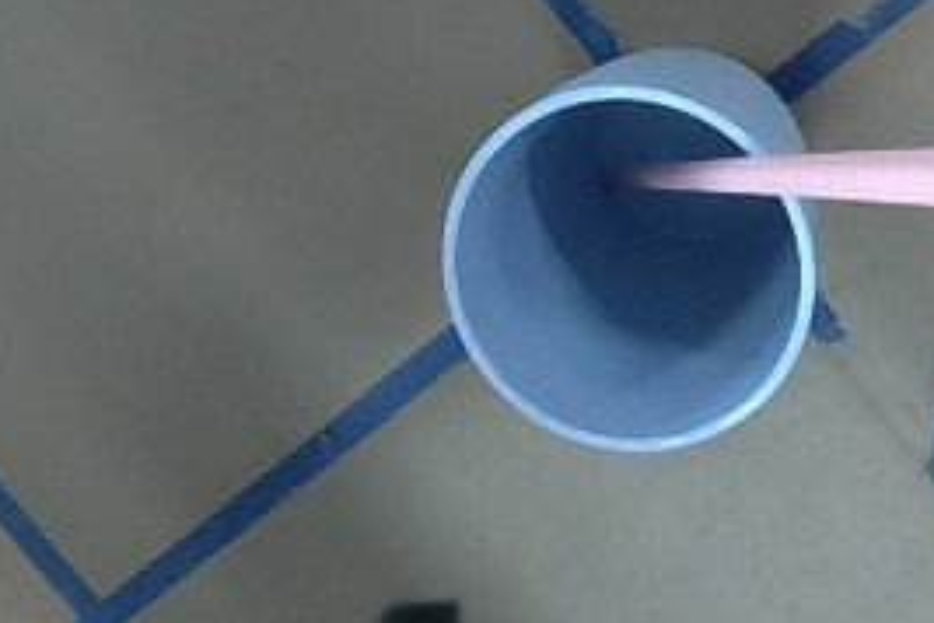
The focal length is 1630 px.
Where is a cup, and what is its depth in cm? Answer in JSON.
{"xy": [634, 257], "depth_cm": 42.3}
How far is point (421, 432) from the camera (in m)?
0.466
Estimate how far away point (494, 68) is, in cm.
43.9
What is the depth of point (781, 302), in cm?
36.1
